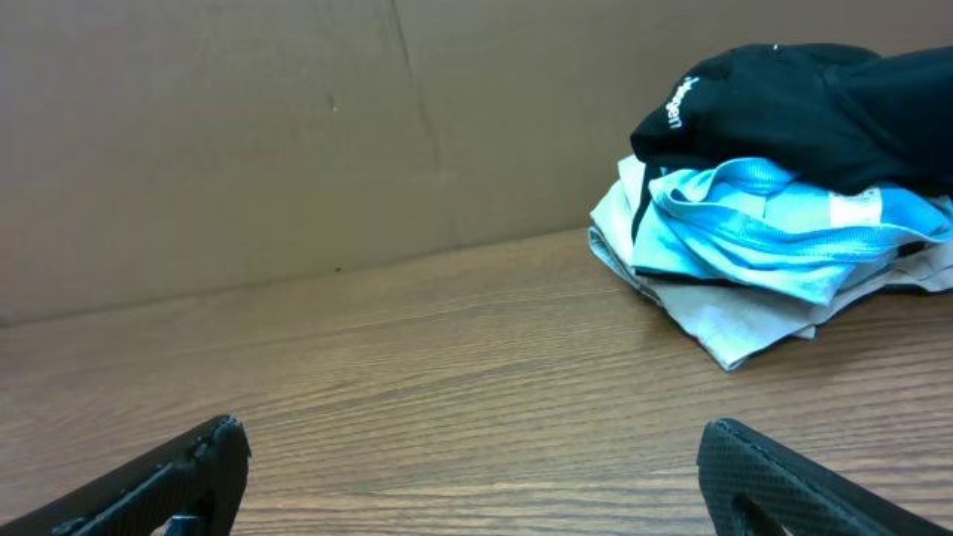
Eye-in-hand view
Input: By how much should the gripper move forward to bring its tips level with the cloth at 742,225? Roughly is fine.
Output: Approximately 234 millimeters.
Input: The garment at 828,109: left or right of the hand?
Output: Right.
Input: Need to know: does aligning with the cloth at 742,225 require a leftward move of the jaws?
Output: No.
Input: After a 200 millimeters push forward along its pointing axis, is the end effector still shy of the garment at 828,109?
Output: Yes.
